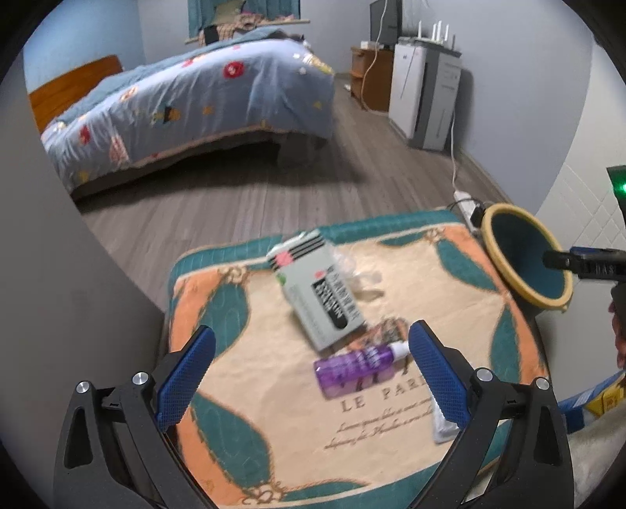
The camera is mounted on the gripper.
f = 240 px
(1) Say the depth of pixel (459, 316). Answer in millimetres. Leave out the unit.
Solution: 290
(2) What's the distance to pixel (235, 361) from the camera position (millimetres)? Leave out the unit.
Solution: 266
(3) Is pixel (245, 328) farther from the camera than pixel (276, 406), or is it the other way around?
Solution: pixel (245, 328)
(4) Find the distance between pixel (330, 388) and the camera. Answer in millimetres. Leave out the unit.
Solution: 248
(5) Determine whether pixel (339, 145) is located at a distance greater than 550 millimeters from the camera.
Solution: Yes.
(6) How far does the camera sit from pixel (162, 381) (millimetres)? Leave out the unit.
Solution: 64
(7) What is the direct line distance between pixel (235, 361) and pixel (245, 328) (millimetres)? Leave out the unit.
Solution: 46
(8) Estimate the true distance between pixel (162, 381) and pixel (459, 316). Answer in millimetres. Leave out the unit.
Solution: 347
